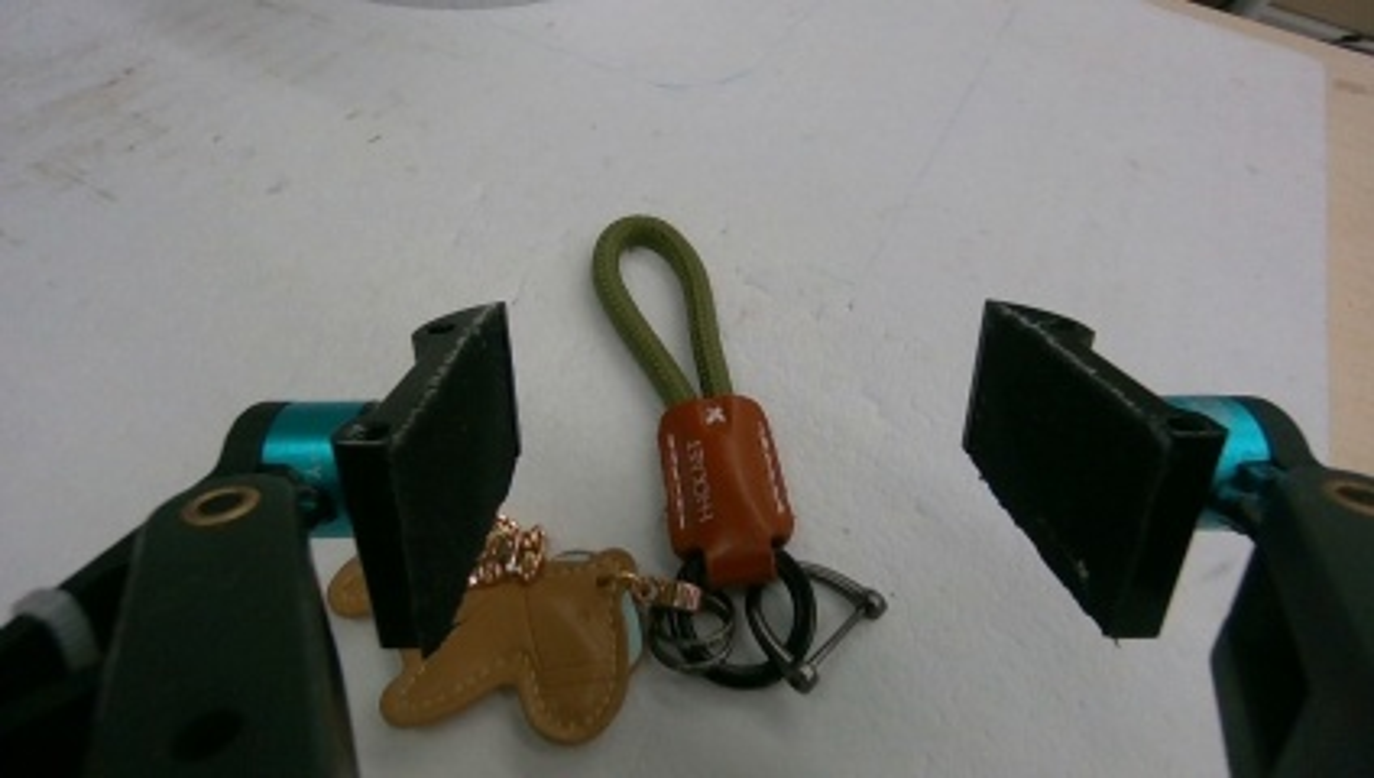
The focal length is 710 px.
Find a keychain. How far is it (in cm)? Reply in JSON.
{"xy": [730, 523], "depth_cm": 13.2}
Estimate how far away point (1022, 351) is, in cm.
9.9
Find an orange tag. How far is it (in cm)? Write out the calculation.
Location: (724, 474)
Endpoints: (716, 396), (737, 583)
Apparent size = √((737 - 716)² + (583 - 396)²) = 188 px
Real size ≈ 3.9 cm
Depth = focal length · real size / apparent size = 710 · 3.9 / 188 = 14.7 cm
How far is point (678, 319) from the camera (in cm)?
17.9
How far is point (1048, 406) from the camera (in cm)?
9.3
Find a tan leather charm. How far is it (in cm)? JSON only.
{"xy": [542, 640], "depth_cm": 12.2}
